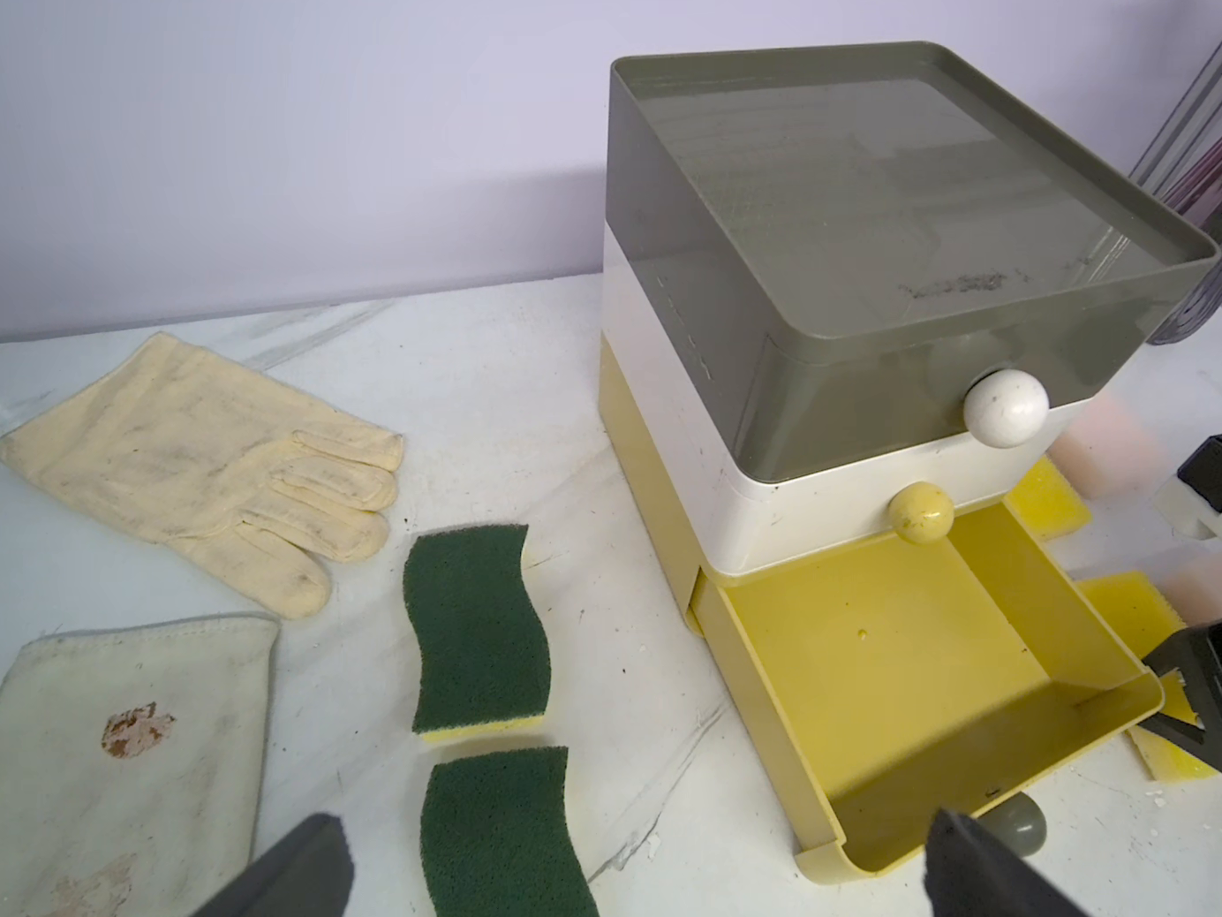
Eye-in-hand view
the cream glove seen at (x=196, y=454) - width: 0.137 m.
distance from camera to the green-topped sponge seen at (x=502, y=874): 0.271 m.
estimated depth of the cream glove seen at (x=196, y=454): 0.397 m.
